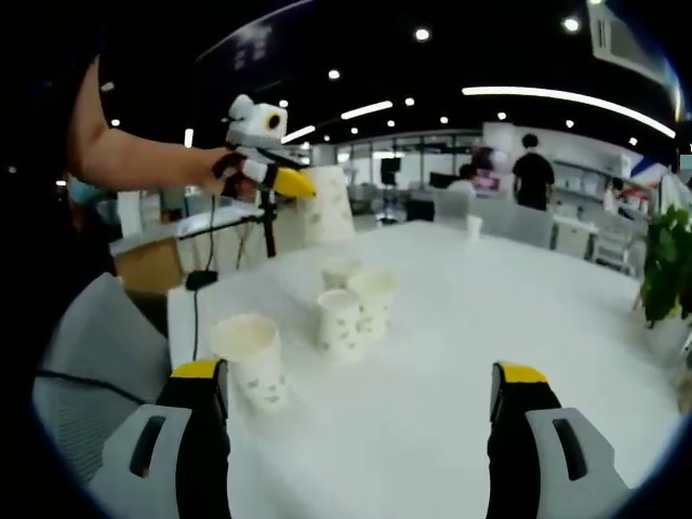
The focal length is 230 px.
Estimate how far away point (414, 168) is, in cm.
500.7
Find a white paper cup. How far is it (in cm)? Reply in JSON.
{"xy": [474, 222], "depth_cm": 86.0}
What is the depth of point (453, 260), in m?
0.650
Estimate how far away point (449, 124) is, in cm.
432.7
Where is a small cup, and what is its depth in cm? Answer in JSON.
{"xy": [373, 287], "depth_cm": 32.4}
